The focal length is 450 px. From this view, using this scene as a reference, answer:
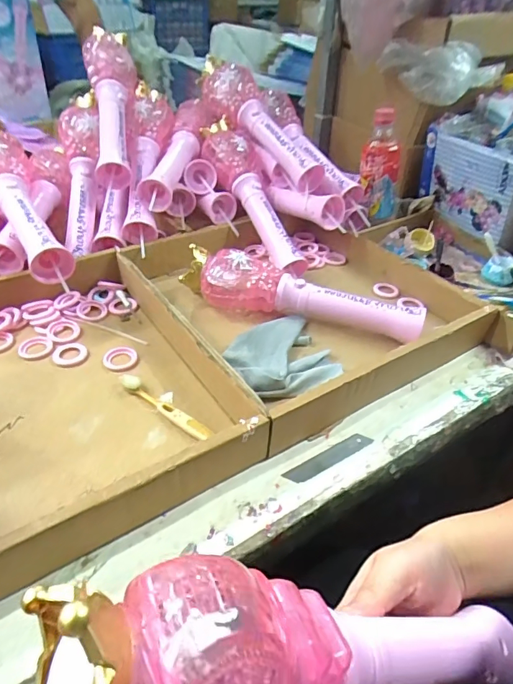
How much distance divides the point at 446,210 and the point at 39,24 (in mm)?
1954

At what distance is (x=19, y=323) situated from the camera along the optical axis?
0.56 meters

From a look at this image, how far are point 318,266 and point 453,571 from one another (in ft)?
1.62

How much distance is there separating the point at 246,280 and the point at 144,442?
0.800 ft

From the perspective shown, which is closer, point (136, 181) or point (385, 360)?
point (385, 360)

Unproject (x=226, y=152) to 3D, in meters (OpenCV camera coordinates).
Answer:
(-0.048, -0.303, 0.724)

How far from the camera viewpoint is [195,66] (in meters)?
1.21

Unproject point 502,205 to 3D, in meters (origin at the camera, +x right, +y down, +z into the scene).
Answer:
(0.373, -0.207, 0.690)

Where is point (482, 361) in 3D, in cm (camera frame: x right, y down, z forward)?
(28.3, 2.4, 56.7)

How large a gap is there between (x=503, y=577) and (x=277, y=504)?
17.8 cm

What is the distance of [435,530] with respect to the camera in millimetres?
351

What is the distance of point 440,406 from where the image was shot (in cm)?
50.2

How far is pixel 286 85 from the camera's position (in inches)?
54.94

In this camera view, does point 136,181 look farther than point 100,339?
Yes

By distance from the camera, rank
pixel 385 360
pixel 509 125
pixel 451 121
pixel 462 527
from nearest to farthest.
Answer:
pixel 462 527 → pixel 385 360 → pixel 509 125 → pixel 451 121

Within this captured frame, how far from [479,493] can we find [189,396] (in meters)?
0.66

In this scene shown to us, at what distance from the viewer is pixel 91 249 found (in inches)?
25.44

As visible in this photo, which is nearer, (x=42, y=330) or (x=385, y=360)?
(x=385, y=360)

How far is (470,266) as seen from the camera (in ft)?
2.45

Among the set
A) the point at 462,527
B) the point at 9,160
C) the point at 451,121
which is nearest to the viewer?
the point at 462,527

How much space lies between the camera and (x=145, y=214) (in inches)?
24.97

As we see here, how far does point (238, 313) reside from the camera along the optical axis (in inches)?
23.88

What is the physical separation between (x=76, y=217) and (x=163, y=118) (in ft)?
0.82
